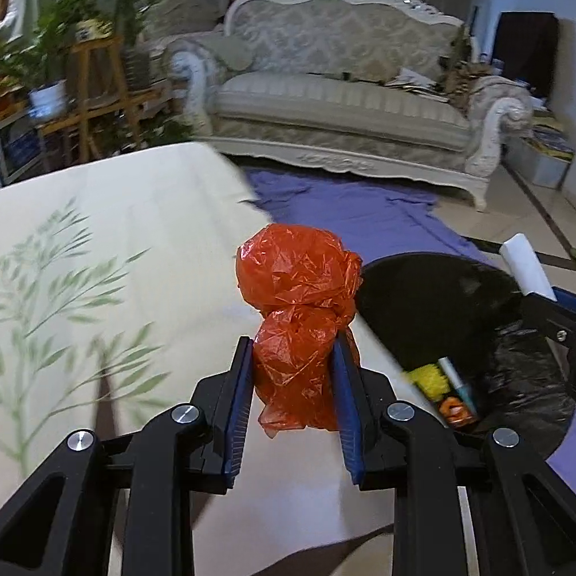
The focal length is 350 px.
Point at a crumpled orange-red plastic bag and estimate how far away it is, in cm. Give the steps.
Pixel: (298, 299)
Endpoints: (294, 225), (315, 428)
Apparent size = √((315 − 294)² + (428 − 225)²) = 204 px
Real size ≈ 7.1 cm
Depth = focal length × real size ÷ apparent size = 350 × 7.1 ÷ 204 = 12.2 cm
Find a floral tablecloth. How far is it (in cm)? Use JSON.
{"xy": [29, 276], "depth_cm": 22.5}
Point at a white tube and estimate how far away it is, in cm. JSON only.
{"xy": [528, 268], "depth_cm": 16.6}
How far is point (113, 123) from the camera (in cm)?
129.5
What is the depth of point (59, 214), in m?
0.295
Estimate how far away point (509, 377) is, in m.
0.312
